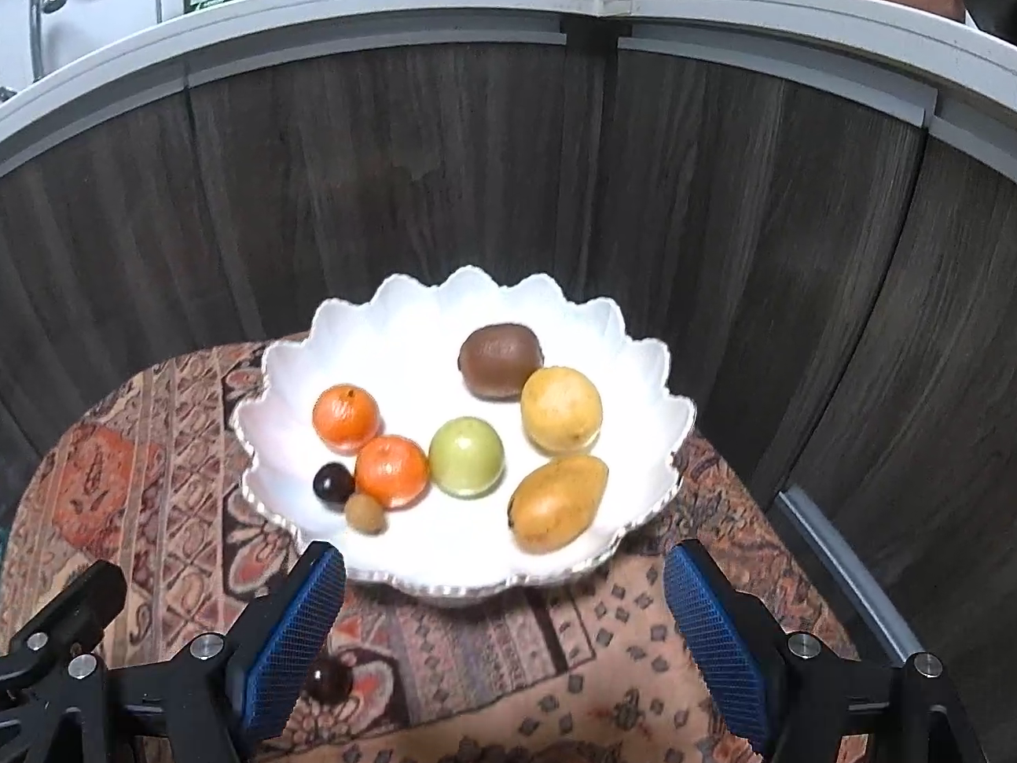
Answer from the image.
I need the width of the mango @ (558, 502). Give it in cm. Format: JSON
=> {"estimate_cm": 4.3}
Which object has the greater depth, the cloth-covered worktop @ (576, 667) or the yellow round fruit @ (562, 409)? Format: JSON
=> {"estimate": "yellow round fruit"}
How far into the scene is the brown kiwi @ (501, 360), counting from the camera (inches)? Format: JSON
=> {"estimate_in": 13.5}
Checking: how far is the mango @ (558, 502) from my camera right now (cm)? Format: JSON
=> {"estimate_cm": 24.7}
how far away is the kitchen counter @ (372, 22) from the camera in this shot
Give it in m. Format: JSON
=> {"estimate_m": 0.337}
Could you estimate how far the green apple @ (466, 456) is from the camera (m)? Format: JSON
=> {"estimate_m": 0.283}
